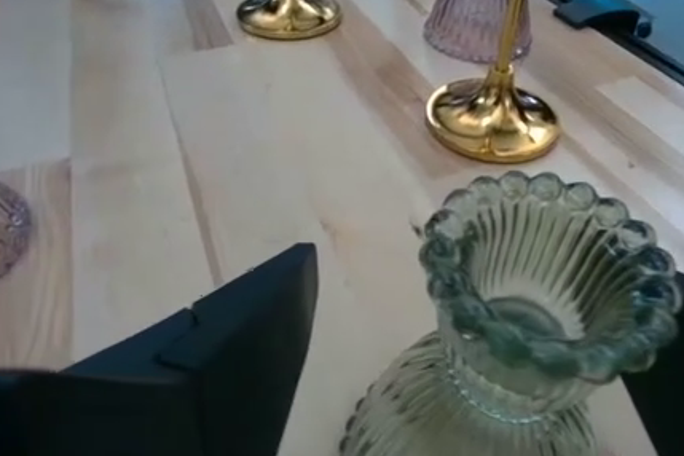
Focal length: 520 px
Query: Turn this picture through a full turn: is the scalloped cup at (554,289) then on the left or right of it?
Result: Right
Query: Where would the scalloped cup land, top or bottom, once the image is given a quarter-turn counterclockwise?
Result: Top
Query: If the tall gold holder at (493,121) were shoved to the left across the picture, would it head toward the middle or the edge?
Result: The middle
